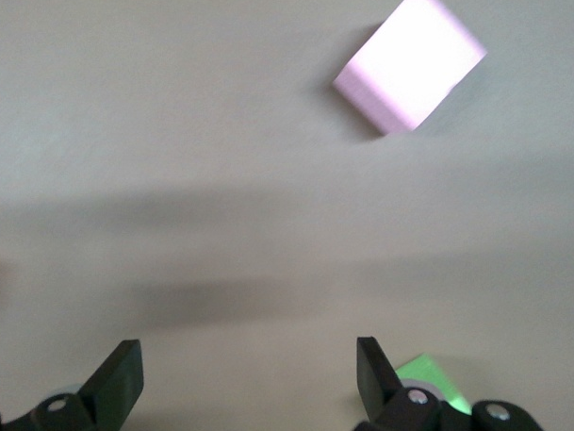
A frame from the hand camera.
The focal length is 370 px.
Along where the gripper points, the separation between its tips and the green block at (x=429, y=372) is 123 millimetres.
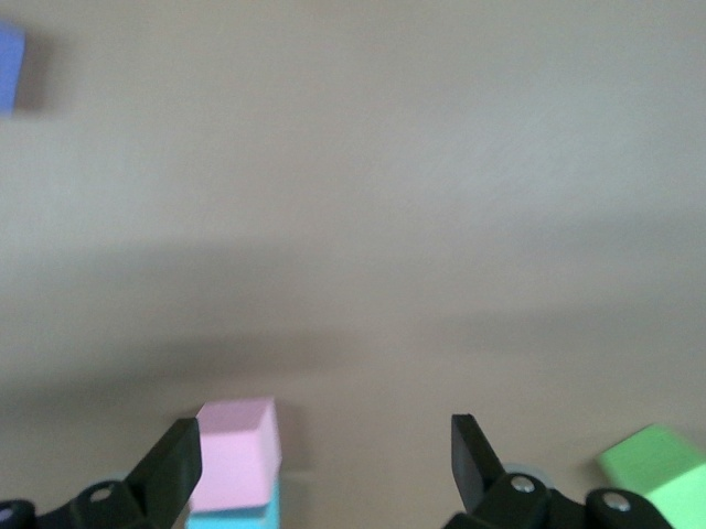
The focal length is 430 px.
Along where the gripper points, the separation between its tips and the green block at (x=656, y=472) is 174 millimetres.
